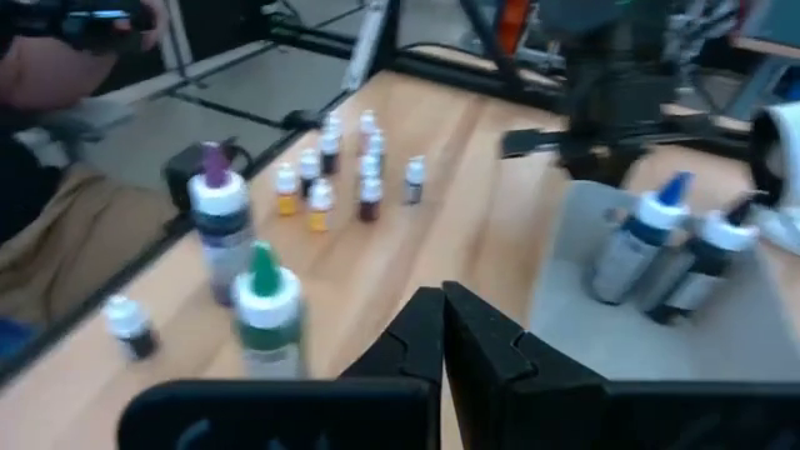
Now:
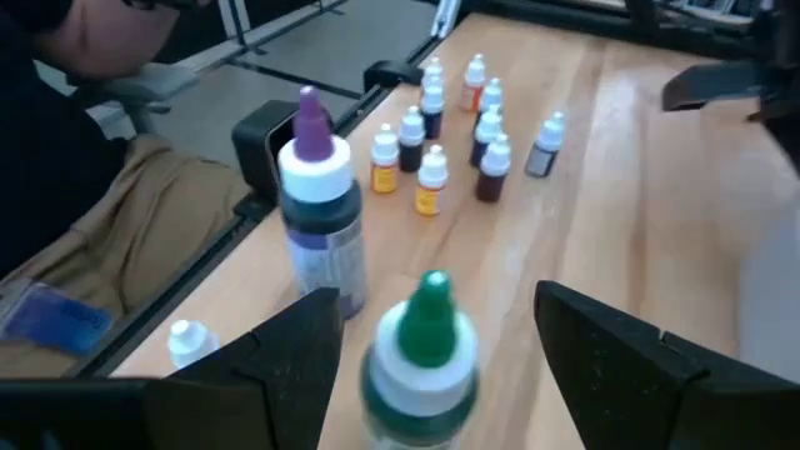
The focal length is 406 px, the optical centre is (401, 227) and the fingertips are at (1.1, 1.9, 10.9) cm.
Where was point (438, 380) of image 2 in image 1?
[271, 303]
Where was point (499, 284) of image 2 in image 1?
[366, 279]
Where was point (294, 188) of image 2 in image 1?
[201, 204]
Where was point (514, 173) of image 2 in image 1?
[390, 200]
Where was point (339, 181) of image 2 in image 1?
[234, 201]
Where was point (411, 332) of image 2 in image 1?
[255, 277]
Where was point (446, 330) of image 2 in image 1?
[273, 272]
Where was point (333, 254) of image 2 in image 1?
[231, 251]
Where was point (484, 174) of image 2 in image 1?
[361, 200]
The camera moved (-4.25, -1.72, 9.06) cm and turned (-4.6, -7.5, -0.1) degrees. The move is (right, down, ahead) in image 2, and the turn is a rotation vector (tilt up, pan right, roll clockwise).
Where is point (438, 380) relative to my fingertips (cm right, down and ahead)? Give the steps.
Match in image 1: (271, 303)
Lens distortion: small
With the camera's turn undone = (271, 303) rotated by (4.6, 7.5, 0.1) degrees = (329, 268)
Parallax in y = 268 - 380 = -112 px
Pixels from centre = 268 - 227 = 41 px
Depth = (focal length * move down - pixels from centre * move ahead) / parallax = (406 * (-1.72) - 41 * 9.06) / (-112) = (-698.32 - 371.46) / (-112) = -1069.78 / (-112) = 9.6 cm
Right of the camera = (x - centre x) * depth / focal length = (438 - 401) * 9.6 / 406 = 0.9 cm
Down from the camera = (y - centre y) * depth / focal length = (380 - 227) * 9.6 / 406 = 3.6 cm
Offset = (right, down, depth) - fingertips = (0.9, 3.6, 9.6) - (1.1, 1.9, 10.9) = (-0.2, 1.7, -1.3) cm
Is that point where the fingertips would close? maybe
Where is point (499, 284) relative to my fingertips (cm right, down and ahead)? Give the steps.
Match in image 1: (366, 279)
Lens distortion: small
With the camera's turn undone = (366, 279) rotated by (4.6, 7.5, 0.1) degrees = (419, 246)
Parallax in x = 419 - 499 = -80 px
Pixels from centre = 419 - 401 = 18 px
Depth = (focal length * move right - pixels from centre * move ahead) / parallax = (406 * (-4.25) - 18 * 9.06) / (-80) = (-1725.5 - 163.08) / (-80) = -1888.58 / (-80) = 23.6 cm
Right of the camera = (x - centre x) * depth / focal length = (499 - 401) * 23.6 / 406 = 5.7 cm
Down from the camera = (y - centre y) * depth / focal length = (284 - 227) * 23.6 / 406 = 3.3 cm
Offset = (right, down, depth) - fingertips = (5.7, 3.3, 23.6) - (1.1, 1.9, 10.9) = (4.6, 1.4, 12.7) cm
Is that point where the fingertips would close? no
